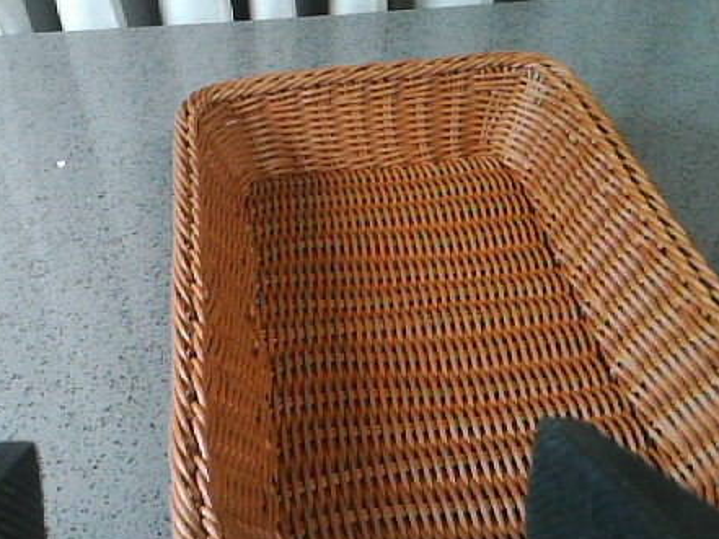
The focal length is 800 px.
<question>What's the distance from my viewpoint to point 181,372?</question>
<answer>12.8 in</answer>
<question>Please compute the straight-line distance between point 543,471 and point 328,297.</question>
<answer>13.0 in</answer>
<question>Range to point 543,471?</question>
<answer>4.2 in</answer>
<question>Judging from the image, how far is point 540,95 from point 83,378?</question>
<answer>12.4 in</answer>
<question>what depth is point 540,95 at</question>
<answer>19.7 in</answer>
